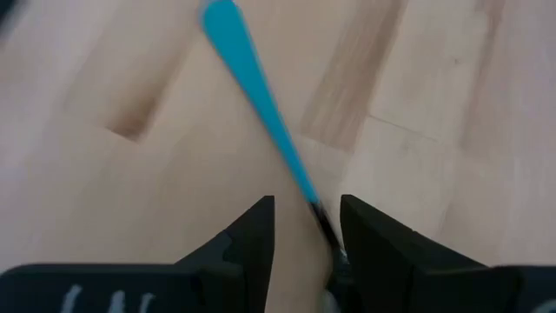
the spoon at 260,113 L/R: left
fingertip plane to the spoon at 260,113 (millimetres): 32
